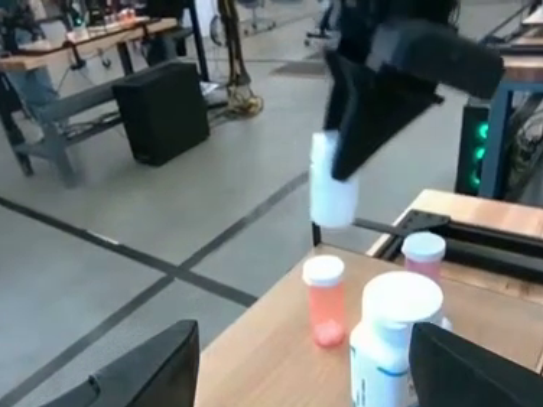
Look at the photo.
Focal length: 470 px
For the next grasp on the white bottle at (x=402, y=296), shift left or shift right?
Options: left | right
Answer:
right
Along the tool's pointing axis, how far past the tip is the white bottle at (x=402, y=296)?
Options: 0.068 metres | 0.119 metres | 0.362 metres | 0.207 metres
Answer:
0.119 metres
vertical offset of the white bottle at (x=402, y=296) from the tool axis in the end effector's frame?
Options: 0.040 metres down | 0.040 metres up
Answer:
0.040 metres down
